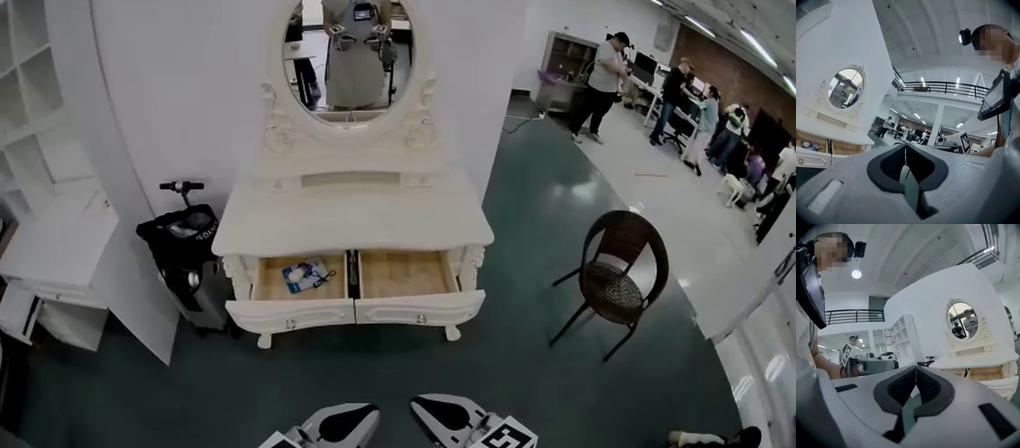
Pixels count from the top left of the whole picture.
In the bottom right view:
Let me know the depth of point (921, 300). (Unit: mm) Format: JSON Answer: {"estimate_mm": 1368}
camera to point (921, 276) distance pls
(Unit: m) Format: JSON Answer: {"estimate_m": 3.428}
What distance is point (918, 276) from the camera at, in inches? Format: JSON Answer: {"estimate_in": 142.1}
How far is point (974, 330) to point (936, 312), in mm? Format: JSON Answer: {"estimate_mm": 720}
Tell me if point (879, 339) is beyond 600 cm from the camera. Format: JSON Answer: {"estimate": false}
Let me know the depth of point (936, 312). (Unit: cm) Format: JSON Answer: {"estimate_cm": 111.0}
